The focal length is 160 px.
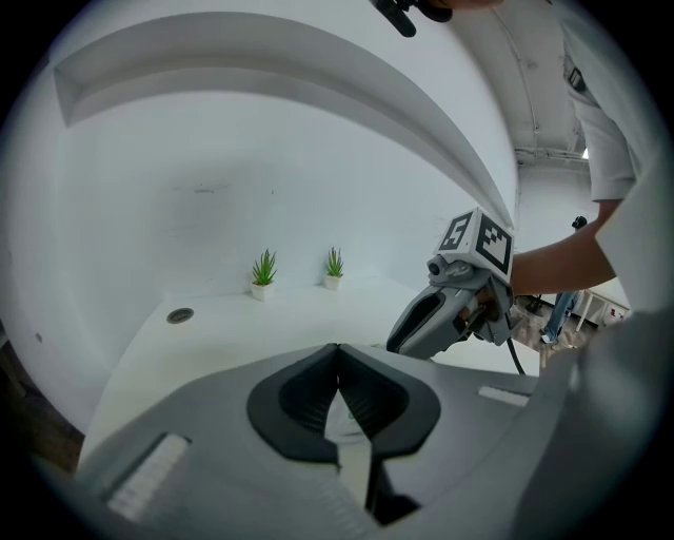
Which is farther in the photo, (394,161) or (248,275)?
(394,161)

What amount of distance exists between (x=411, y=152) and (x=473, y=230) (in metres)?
0.69

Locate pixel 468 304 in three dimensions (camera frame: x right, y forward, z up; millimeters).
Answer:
(133, 133, -37)

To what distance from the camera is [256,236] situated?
0.41 m

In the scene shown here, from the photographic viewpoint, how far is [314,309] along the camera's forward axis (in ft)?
1.31

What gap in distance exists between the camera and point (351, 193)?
1.661ft

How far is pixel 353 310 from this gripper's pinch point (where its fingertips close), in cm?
31.4

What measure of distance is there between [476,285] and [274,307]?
0.40 m

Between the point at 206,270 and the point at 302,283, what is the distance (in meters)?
0.29

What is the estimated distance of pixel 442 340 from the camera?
0.14 meters

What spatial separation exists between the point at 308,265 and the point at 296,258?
0.04 meters

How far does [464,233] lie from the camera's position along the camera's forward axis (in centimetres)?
14.6

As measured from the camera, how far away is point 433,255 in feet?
2.88

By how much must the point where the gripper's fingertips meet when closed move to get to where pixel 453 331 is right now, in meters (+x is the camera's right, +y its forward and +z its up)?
(0.108, 0.023, -0.011)

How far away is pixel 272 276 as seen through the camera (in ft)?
1.39

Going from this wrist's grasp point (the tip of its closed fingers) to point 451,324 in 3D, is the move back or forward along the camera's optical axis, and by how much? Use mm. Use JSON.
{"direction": "forward", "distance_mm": 22}

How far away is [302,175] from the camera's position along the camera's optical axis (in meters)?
0.42

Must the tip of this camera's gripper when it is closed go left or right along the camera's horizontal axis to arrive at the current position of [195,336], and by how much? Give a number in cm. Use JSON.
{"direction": "left", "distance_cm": 28.7}

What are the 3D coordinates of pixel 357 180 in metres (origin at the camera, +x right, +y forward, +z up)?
(0.069, 0.504, 0.299)

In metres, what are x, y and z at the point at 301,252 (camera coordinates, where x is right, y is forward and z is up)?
(-0.110, 0.482, 0.047)

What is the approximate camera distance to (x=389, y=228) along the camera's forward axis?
2.078 ft

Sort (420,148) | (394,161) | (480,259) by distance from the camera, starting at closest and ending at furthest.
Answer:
(480,259)
(394,161)
(420,148)

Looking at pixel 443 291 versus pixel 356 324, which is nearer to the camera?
pixel 443 291

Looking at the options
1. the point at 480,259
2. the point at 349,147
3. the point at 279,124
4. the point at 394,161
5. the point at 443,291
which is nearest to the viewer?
the point at 480,259

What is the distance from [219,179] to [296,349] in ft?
1.43

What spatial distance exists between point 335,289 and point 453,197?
99.4cm
